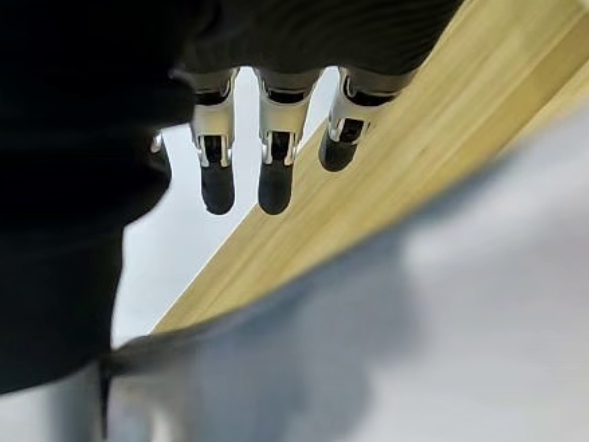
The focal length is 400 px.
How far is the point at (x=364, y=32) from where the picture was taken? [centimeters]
6.9

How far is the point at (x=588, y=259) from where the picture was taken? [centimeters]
9.4

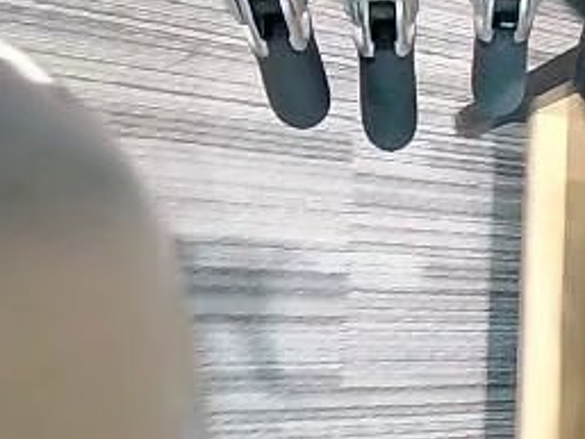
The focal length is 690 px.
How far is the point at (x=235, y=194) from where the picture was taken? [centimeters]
57.1

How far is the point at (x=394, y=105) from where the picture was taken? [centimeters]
16.6

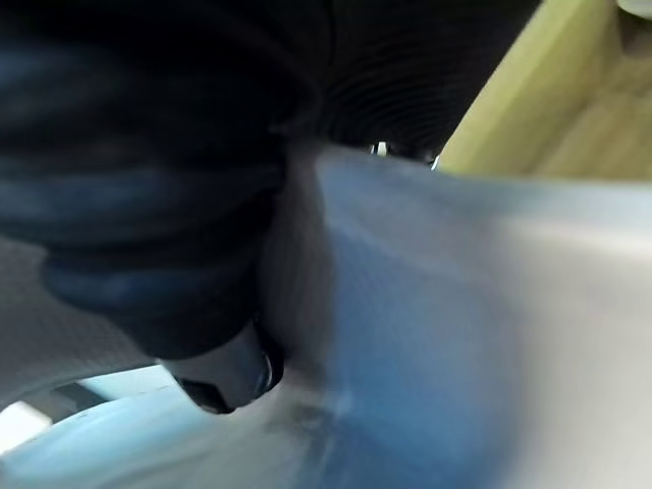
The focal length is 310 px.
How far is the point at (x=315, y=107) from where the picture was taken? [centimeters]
5.9

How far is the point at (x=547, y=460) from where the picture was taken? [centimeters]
8.1

